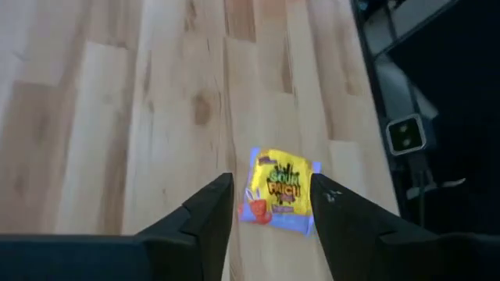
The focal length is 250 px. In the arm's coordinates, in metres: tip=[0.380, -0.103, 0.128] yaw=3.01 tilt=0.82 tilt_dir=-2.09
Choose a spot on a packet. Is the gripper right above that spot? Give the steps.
Packet: pixel (279, 191)
Where the gripper would land: (206, 218)
Offset right in the image ≈ 0.068 m
Offset up in the image ≈ 0.027 m
Image right, in the arm's axes = (cos(yaw), sin(yaw)) = (cos(3.01), sin(3.01)) = (-0.991, 0.131)
Image up, in the arm's axes = (-sin(yaw), cos(yaw)) = (-0.131, -0.991)
Move = offset right · image right + offset up · image up = 0.068 · (-0.991, 0.131) + 0.027 · (-0.131, -0.991) = (-0.071, -0.018) m
New position = tip + move = (0.380, -0.103) + (-0.071, -0.018) = (0.309, -0.121) m
Distance to move = √((-0.071)² + (-0.018)²) = 0.073 m
Lined up (within 0.02 m)? 0.073 ≥ 0.02, so no
